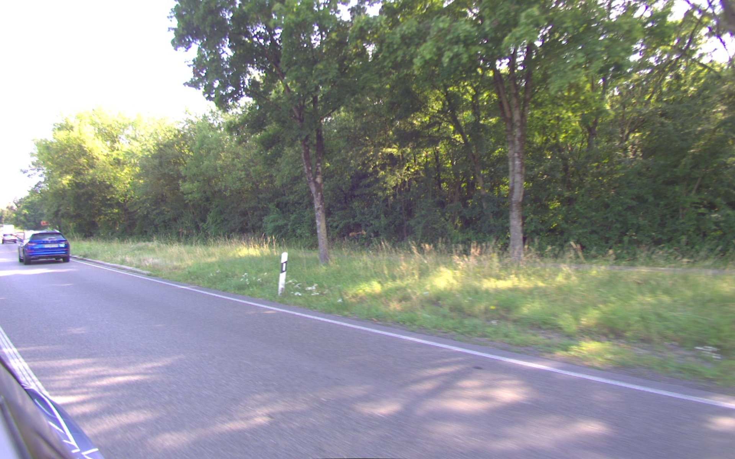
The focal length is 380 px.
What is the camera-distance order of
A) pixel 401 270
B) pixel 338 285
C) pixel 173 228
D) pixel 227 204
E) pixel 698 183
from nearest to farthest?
pixel 338 285 < pixel 401 270 < pixel 698 183 < pixel 227 204 < pixel 173 228

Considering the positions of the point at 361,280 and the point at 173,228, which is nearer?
the point at 361,280

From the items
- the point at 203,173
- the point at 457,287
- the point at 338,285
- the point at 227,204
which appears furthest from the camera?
the point at 227,204

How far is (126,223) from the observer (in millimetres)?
43615

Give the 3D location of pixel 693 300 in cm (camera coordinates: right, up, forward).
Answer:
(585, -124, 673)

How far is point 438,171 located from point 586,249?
24.4 ft

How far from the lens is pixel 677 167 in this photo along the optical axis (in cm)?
1494

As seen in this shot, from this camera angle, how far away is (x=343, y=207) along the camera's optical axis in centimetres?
2293

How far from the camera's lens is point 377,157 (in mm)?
18677

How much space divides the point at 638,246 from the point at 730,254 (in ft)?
9.11

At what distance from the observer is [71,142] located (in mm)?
36304

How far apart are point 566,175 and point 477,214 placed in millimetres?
5113

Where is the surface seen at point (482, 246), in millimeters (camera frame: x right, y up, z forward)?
(5523, -794, 17527)

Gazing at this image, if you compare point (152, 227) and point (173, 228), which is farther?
point (152, 227)

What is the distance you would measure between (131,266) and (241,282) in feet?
25.8

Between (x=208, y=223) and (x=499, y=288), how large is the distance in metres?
29.4

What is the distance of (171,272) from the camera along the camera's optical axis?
14254mm

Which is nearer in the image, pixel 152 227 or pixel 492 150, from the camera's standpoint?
pixel 492 150

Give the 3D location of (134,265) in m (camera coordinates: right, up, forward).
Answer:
(-9.40, -1.51, 15.82)

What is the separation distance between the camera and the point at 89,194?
44.8 metres

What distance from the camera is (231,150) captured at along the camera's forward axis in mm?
27269

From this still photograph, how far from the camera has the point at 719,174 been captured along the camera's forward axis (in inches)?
605

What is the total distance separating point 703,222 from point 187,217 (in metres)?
34.8
